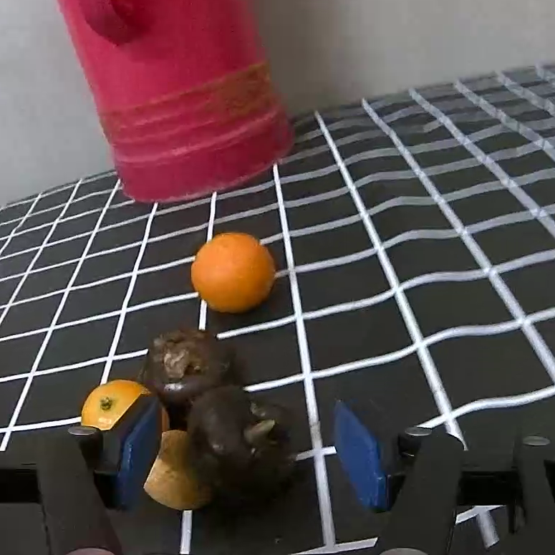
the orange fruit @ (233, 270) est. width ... 3.6cm
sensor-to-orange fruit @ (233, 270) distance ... 23.3cm
